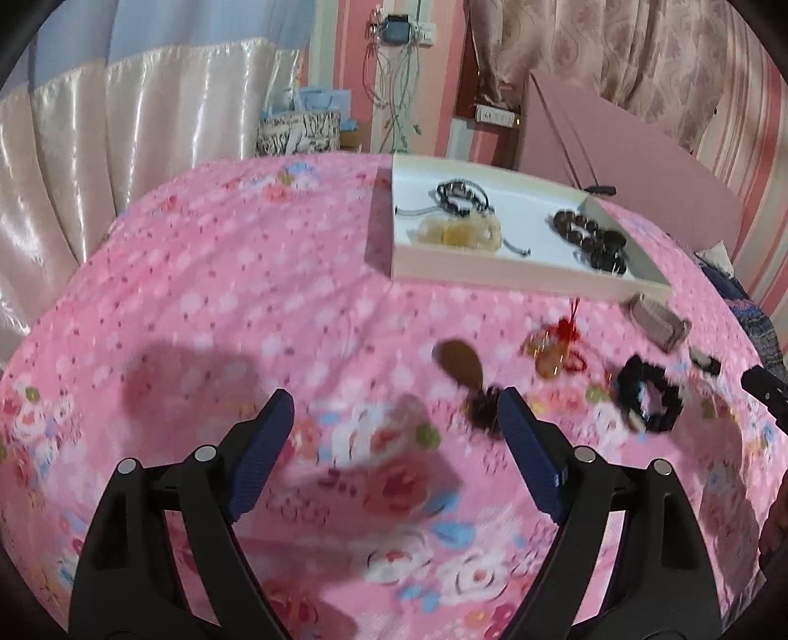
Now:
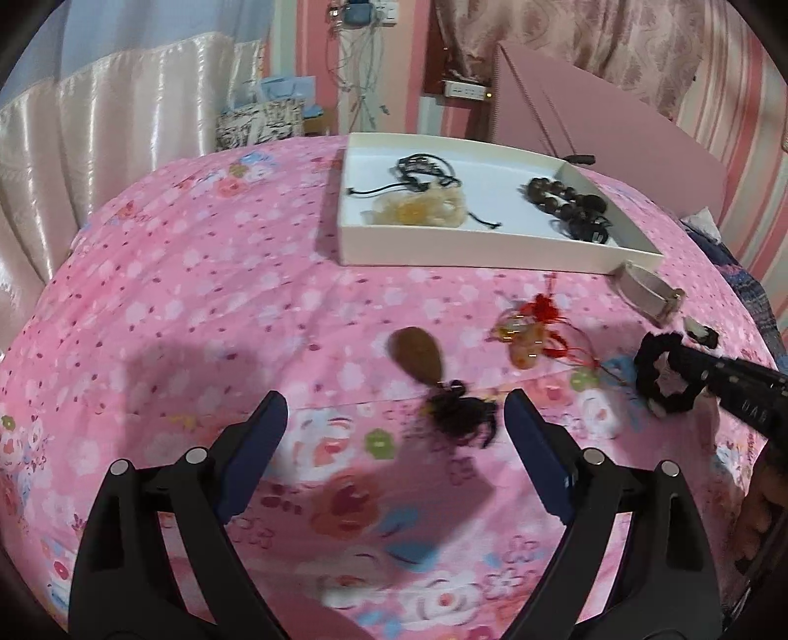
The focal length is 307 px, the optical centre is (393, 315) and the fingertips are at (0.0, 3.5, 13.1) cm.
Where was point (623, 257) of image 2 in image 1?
[637, 288]
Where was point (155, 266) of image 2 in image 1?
[206, 260]
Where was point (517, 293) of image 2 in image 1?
[543, 315]
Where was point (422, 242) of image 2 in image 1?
[463, 263]
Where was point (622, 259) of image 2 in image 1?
[636, 290]
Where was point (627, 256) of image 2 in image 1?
[641, 288]
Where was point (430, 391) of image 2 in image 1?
[470, 394]
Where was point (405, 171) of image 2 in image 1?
[445, 195]
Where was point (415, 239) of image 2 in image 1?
[457, 260]
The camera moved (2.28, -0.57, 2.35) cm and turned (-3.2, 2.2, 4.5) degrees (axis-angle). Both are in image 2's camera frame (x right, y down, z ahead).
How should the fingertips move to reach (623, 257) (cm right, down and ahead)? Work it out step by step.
Same point in image 1: (637, 288)
Lens distortion: too large to triangulate
Estimated depth ≈ 22.4 cm
Right of the camera ≈ 21.6 cm
Down from the camera ≈ -5.4 cm
Offset = (right, down, depth) - fingertips = (21.6, -5.4, 22.4) - (0.0, 3.5, 13.1) = (21.6, -8.9, 9.3) cm
Would the fingertips close on that exact spot? no
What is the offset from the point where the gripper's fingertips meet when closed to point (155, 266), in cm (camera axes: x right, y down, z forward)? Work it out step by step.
Same point in image 1: (206, 260)
Lens distortion: too large to triangulate
Estimated depth ≈ 18.9 cm
Right of the camera ≈ -19.2 cm
Down from the camera ≈ -3.9 cm
Offset = (right, down, depth) - fingertips = (-19.2, -3.9, 18.9) - (0.0, 3.5, 13.1) = (-19.2, -7.4, 5.8) cm
Would the fingertips close on that exact spot? no
